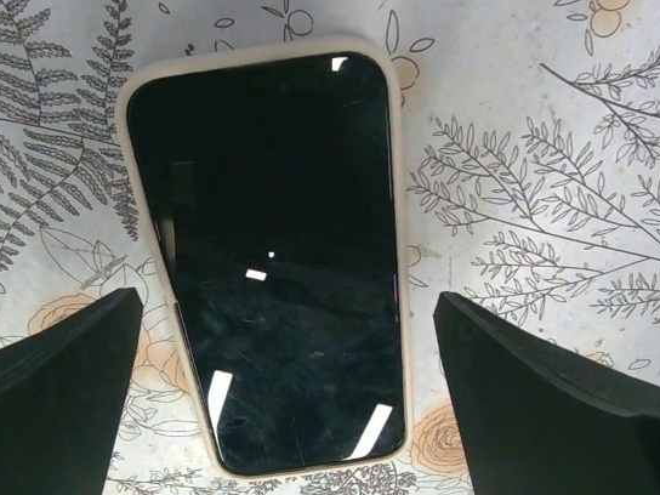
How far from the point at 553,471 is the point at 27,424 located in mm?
87

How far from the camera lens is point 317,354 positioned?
173 millimetres

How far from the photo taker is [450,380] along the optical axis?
0.14m

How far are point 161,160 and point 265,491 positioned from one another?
14.9 centimetres

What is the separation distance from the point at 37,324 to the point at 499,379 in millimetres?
146

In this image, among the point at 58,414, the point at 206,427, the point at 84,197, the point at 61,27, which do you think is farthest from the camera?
the point at 206,427

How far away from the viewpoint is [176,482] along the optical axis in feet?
0.68

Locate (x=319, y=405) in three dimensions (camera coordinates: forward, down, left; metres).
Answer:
(0.183, 0.055, 0.004)

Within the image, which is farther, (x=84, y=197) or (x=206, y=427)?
(x=206, y=427)

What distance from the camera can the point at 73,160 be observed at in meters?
0.15

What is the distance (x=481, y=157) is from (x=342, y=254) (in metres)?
0.05

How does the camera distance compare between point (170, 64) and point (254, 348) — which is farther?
point (254, 348)

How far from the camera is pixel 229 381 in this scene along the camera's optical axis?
6.83 inches

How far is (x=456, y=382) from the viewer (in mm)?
136

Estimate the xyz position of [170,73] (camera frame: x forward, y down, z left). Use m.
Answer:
(0.129, -0.044, 0.041)

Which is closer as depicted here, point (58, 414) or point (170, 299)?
point (58, 414)

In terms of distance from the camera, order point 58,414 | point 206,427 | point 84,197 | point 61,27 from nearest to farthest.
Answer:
point 58,414, point 61,27, point 84,197, point 206,427

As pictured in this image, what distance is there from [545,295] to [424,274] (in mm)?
46

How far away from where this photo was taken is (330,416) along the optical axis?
0.18m

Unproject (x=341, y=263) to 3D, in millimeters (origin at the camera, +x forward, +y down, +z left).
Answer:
(159, 5, -3)

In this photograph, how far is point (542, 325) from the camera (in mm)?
194

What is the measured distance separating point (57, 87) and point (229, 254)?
6.6 centimetres

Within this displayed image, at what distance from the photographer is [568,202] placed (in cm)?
17.2
